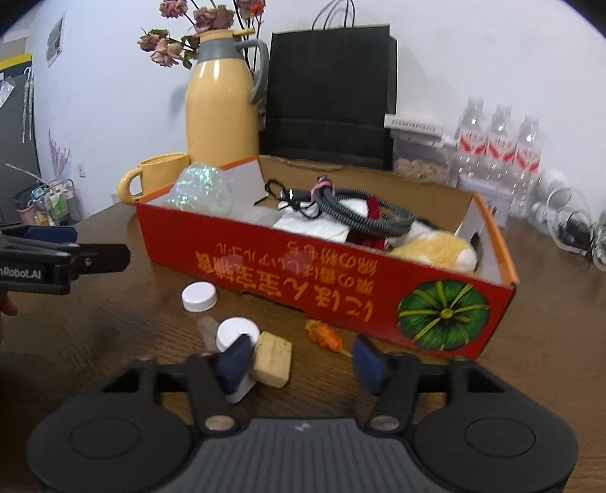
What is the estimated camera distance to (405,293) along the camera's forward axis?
16.3 centimetres

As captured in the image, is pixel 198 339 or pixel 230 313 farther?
pixel 230 313

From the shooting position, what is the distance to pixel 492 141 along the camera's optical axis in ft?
1.34

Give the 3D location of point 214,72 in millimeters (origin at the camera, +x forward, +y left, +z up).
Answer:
(377, 154, 347)

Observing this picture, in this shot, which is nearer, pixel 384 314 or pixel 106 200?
pixel 384 314

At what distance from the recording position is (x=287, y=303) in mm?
214

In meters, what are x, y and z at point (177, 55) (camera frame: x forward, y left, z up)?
(0.424, 0.274, 0.470)

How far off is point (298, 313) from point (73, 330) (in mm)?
204

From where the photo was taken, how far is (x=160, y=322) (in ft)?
0.66

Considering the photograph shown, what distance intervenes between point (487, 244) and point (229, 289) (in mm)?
230

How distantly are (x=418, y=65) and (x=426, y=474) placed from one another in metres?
0.65

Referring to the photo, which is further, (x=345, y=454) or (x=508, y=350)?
(x=508, y=350)

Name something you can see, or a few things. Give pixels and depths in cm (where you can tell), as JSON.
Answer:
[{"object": "red cardboard box", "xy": [303, 257], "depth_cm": 18.3}, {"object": "orange dried bud", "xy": [324, 335], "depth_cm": 18.5}, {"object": "yellow plush", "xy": [435, 250], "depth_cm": 19.6}, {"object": "white-lidded small bottle", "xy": [237, 333]}, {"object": "white cap", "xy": [198, 297], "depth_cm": 21.6}, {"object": "beige block", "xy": [273, 358], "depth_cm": 15.4}]

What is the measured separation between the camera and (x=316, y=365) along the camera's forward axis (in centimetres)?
17.6

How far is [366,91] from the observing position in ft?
1.36

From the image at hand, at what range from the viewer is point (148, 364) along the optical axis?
0.08 meters

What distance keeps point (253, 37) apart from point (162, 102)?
0.41 metres

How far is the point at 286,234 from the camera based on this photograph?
178 mm
